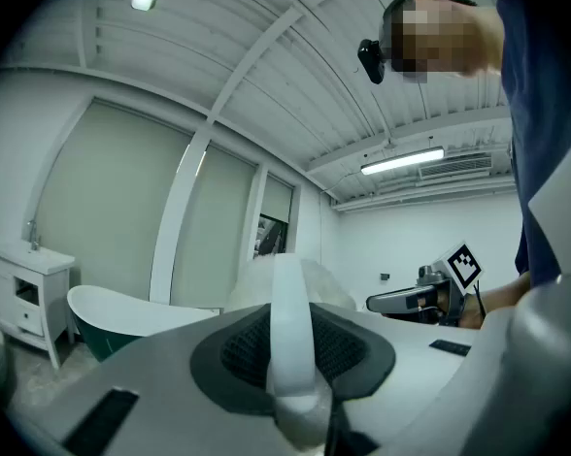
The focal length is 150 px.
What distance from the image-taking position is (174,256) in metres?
1.132

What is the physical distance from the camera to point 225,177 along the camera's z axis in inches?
64.72

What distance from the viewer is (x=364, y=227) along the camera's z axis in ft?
8.739

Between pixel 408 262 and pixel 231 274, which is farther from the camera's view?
pixel 408 262

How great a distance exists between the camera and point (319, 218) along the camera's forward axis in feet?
8.389

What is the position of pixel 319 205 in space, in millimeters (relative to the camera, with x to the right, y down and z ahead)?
(603, -415, 2583)

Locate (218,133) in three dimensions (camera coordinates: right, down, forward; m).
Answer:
(-0.754, -1.076, 1.407)

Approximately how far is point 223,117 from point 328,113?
1.106 meters

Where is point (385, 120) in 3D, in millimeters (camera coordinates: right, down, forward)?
(934, -1023, 1053)

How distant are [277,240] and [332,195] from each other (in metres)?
1.370

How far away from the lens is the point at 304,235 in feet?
7.417

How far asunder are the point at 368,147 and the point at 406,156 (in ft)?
1.469

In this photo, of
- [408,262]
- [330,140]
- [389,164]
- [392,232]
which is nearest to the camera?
[389,164]

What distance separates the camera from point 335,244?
2.879 meters

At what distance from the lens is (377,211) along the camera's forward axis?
256.5 cm

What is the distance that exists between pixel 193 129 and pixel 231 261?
1580 mm

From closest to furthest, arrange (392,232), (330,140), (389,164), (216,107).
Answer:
1. (216,107)
2. (389,164)
3. (330,140)
4. (392,232)

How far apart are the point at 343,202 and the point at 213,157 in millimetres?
2479

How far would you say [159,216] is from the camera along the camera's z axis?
113.1 cm

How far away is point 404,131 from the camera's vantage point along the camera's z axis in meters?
1.157

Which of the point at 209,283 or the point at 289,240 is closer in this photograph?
the point at 209,283

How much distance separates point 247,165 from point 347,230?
2241mm

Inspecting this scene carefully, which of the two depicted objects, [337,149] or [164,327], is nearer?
[164,327]
